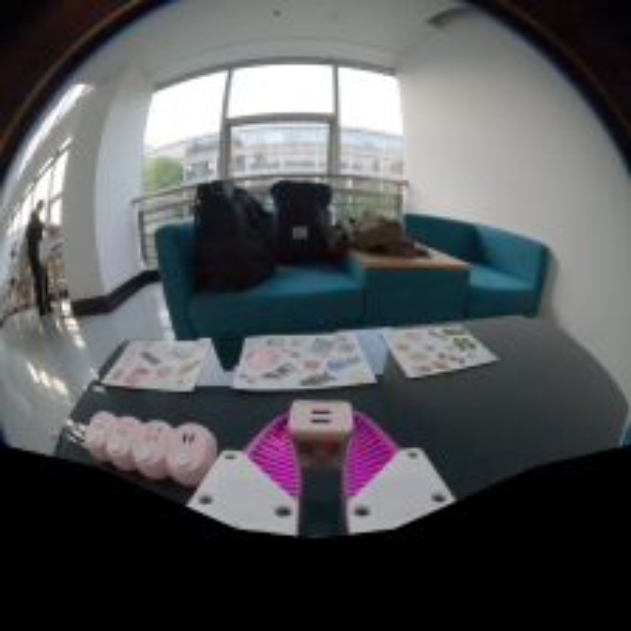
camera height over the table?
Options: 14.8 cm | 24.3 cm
24.3 cm
